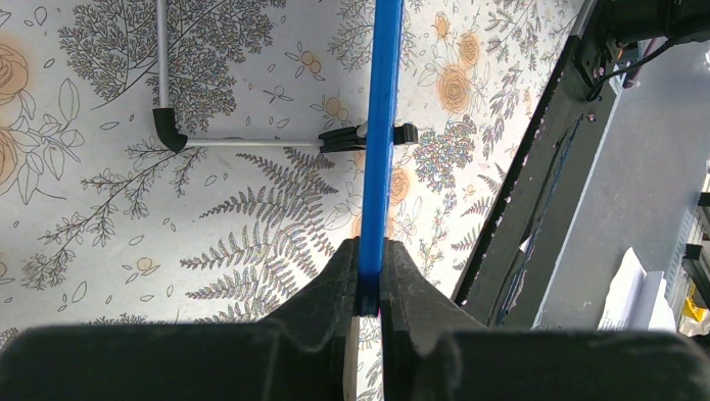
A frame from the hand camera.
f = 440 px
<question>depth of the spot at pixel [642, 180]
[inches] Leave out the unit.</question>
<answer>24.5</answer>
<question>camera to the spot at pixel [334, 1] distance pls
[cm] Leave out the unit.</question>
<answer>30.5</answer>
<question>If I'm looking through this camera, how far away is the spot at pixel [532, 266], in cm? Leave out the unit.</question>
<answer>47.1</answer>
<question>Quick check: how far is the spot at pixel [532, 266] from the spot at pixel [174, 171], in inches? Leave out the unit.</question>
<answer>14.9</answer>
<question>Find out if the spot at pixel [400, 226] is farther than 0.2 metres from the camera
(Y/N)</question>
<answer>Y.</answer>
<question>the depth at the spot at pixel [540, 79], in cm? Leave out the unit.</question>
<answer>45.8</answer>
